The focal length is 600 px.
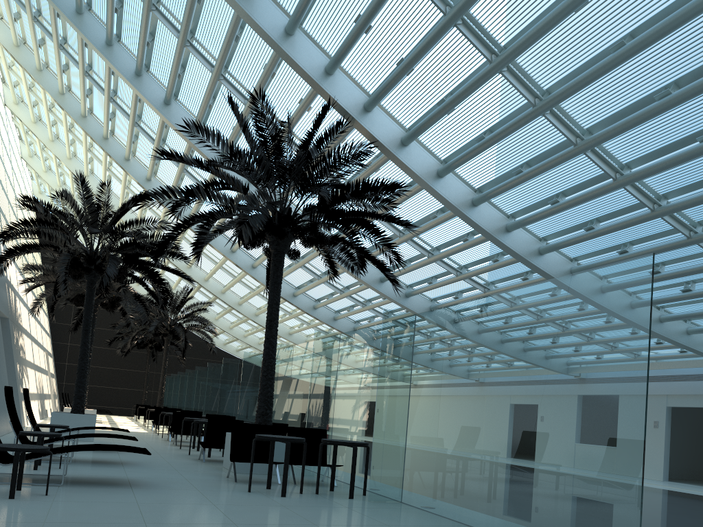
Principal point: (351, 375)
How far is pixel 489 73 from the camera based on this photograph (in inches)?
360

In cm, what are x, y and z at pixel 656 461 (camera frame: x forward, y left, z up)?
(1828, -932, -265)

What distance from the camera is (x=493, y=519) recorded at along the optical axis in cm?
639

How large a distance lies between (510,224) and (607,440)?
8359mm

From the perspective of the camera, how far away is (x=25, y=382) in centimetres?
1996

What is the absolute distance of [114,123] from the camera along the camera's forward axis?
20421mm

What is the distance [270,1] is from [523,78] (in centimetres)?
490

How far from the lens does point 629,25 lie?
2692cm

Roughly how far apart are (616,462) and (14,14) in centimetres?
2220

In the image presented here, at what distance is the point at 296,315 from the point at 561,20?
62.2 ft

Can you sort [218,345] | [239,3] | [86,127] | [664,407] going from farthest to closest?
[218,345]
[86,127]
[664,407]
[239,3]

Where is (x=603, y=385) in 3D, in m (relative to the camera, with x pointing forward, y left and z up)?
(5.19, -2.19, -0.10)

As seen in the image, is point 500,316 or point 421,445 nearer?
point 500,316

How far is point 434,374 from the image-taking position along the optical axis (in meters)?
7.82

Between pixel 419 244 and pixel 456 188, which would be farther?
pixel 419 244

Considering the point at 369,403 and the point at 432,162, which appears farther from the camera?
the point at 432,162

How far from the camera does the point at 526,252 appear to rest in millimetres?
12821

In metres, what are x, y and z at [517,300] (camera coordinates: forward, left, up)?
(6.41, -1.77, 0.79)

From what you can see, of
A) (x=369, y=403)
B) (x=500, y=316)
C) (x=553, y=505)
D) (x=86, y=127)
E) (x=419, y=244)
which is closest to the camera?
(x=553, y=505)

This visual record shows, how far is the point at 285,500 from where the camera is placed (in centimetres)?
756

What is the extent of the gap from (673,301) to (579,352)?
9.07 m

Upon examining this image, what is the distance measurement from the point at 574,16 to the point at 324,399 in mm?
29443

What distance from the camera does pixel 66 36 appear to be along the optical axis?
17.6 metres
